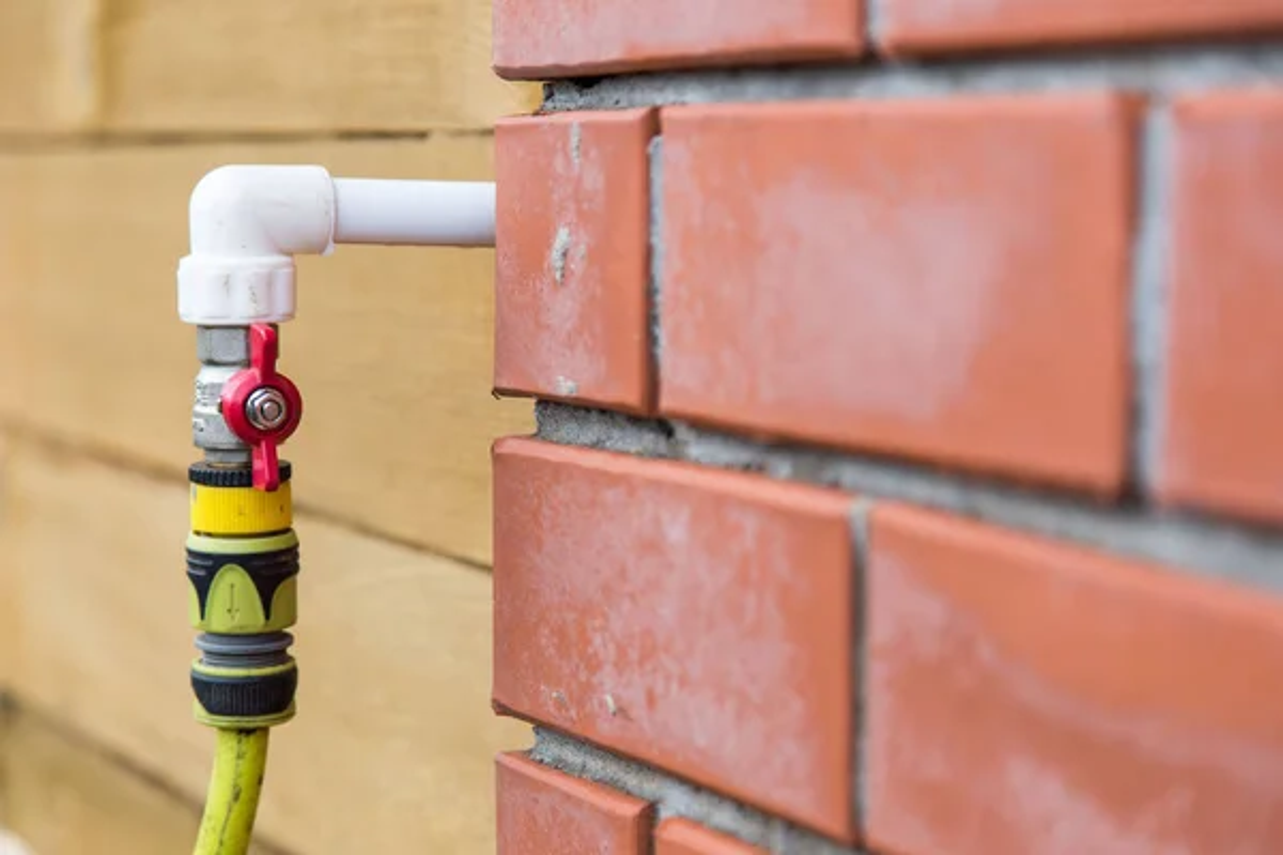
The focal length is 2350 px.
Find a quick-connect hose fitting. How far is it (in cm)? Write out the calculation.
Location: (238, 554)
Endpoints: (221, 328), (246, 729)
Apparent size = √((246 − 221)² + (729 − 328)²) = 402 px
Physical size ≈ 14.9 cm
Depth = focal length × physical size ÷ apparent size = 2350 × 14.9 ÷ 402 = 87.1 cm
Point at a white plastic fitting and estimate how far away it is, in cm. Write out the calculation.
Location: (306, 225)
Endpoints: (178, 263), (492, 191)
Apparent size = √((492 − 178)² + (263 − 191)²) = 322 px
Physical size ≈ 12.0 cm
Depth = focal length × physical size ÷ apparent size = 2350 × 12.0 ÷ 322 = 87.6 cm
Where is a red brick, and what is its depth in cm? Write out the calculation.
Location: (905, 276)
Endpoints: (666, 246), (1123, 311)
Apparent size = √((1123 − 666)² + (311 − 246)²) = 462 px
Physical size ≈ 13.8 cm
Depth = focal length × physical size ÷ apparent size = 2350 × 13.8 ÷ 462 = 70.2 cm
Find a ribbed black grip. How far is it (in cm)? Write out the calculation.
Location: (246, 693)
Endpoints: (197, 695), (294, 693)
Apparent size = √((294 − 197)² + (695 − 693)²) = 97 px
Physical size ≈ 3.6 cm
Depth = focal length × physical size ÷ apparent size = 2350 × 3.6 ÷ 97 = 87.2 cm
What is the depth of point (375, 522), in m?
1.10
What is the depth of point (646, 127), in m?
0.78
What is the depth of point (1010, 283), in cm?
67.7
